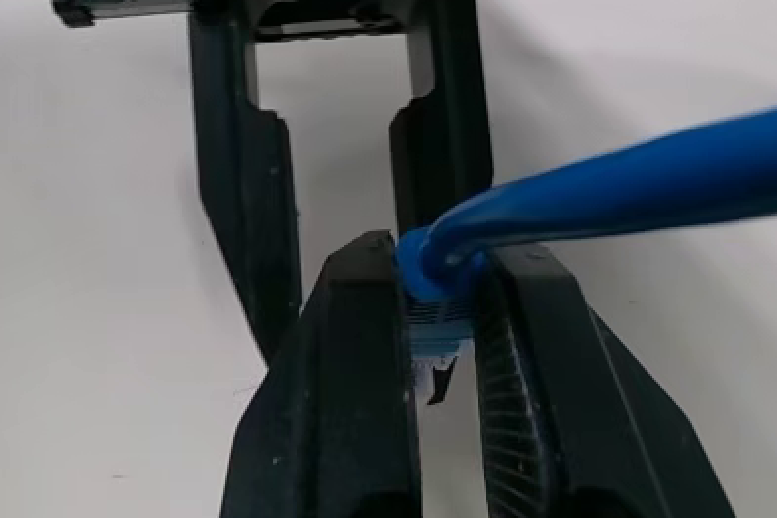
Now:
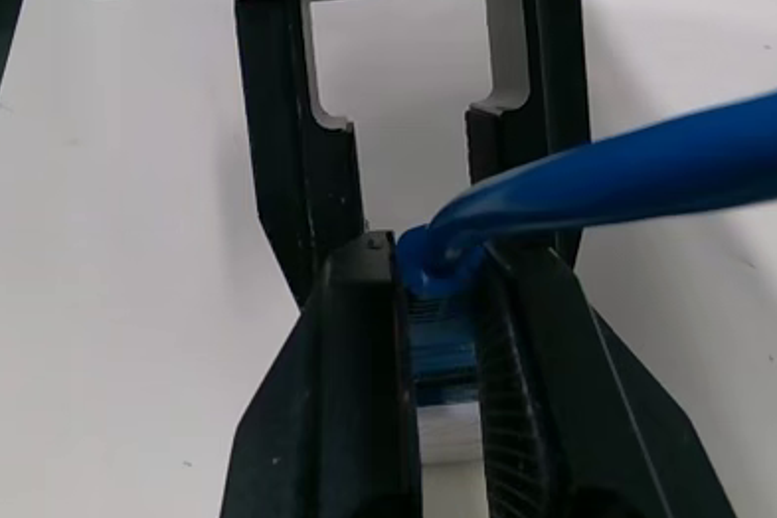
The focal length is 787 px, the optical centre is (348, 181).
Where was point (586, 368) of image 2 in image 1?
on the gripper
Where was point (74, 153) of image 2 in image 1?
[25, 228]
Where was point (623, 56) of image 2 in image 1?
[517, 85]
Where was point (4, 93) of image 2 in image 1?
out of view
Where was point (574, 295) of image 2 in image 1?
on the gripper
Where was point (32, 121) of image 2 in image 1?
out of view
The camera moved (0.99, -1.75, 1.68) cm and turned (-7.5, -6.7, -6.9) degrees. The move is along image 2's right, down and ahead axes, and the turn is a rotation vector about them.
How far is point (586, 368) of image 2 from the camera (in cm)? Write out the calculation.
Match in image 1: it moves with the camera, so can't triangulate
Depth by eye ≈ 6.8 cm
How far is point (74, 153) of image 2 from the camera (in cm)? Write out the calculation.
Match in image 1: (25, 228)
Lens distortion: small
With the camera's turn undone = (25, 228) rotated by (7.5, 6.7, 6.9) degrees = (130, 93)
Shift in y = 93 - 153 = -60 px
Pixels from centre = 93 - 181 = -88 px
Depth = (focal length * move down - pixels from centre * move ahead) / shift = (787 * (-1.75) - (-88) * 1.68) / (-60) = (-1377.25 - (-147.84)) / (-60) = -1229.41 / (-60) = 20.5 cm
